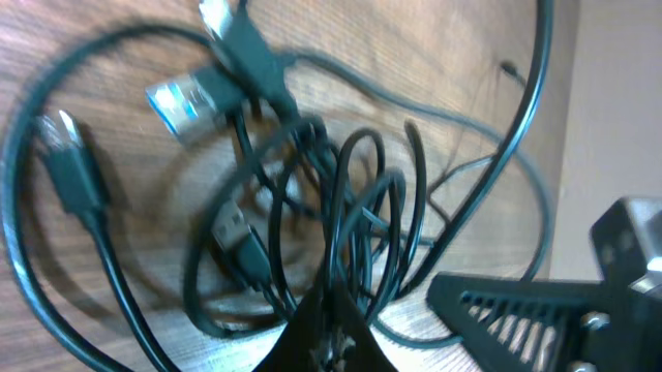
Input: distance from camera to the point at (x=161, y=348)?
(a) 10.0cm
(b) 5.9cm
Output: (a) 10.0cm
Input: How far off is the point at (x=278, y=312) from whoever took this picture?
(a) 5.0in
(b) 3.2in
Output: (a) 5.0in
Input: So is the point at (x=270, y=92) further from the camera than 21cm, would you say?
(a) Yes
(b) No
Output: (b) No
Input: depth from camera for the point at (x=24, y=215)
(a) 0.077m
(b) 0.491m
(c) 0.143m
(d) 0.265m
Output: (a) 0.077m
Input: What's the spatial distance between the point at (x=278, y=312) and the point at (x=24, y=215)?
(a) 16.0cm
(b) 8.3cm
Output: (b) 8.3cm
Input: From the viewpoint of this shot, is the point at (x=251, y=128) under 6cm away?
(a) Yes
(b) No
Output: (b) No
